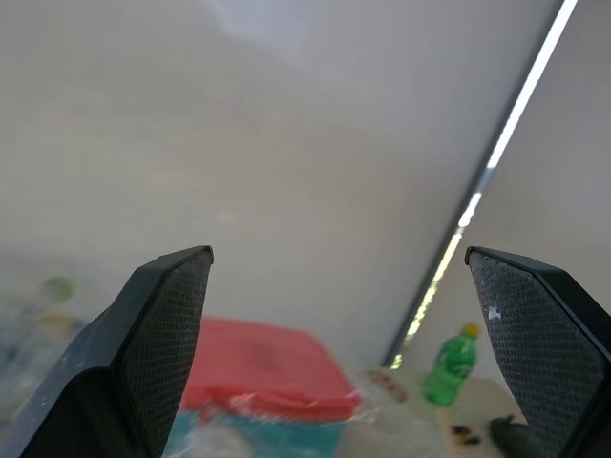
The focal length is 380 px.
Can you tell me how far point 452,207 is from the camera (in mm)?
963

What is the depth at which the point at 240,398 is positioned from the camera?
1.236ft

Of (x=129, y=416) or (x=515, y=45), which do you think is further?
(x=515, y=45)

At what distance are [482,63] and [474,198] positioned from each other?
0.319 m

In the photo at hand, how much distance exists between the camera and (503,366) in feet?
0.283

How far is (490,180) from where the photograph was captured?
935 mm

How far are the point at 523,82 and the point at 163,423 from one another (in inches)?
42.52

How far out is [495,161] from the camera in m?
0.927

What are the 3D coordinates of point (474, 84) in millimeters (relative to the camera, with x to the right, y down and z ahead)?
(396, -342, 873)

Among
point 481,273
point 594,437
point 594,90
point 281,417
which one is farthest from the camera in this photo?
point 594,90

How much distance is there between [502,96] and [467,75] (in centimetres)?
12.7

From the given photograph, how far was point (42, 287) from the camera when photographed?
0.451m

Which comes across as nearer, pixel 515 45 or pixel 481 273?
pixel 481 273

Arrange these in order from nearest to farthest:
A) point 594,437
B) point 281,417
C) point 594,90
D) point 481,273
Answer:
point 594,437 < point 481,273 < point 281,417 < point 594,90

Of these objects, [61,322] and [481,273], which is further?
[61,322]

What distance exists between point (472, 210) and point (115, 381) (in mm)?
1011

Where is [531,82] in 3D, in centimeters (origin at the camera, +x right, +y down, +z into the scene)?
(54.0, -35.4, 88.7)

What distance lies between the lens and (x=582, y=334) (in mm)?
63

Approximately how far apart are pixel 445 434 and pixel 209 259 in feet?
2.086

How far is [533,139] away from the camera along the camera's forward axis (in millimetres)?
865

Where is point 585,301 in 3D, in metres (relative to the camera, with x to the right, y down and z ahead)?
(0.052, 0.013, 0.069)

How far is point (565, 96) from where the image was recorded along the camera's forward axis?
2.710 feet

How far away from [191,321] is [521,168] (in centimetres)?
96.4
